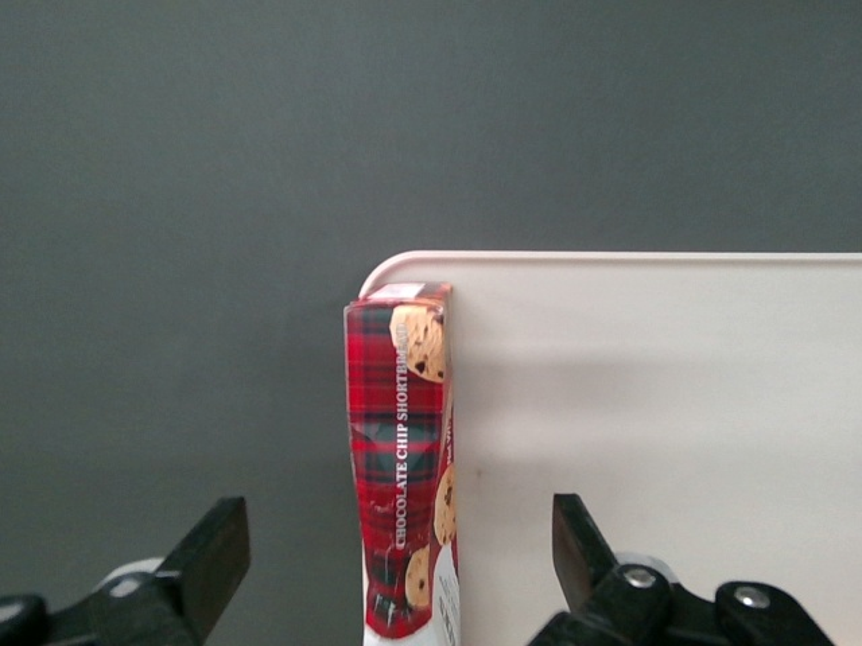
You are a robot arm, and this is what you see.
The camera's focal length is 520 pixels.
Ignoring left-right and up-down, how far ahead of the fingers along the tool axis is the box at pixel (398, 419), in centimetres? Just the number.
1.9
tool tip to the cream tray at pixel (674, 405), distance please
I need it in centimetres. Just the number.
18.1
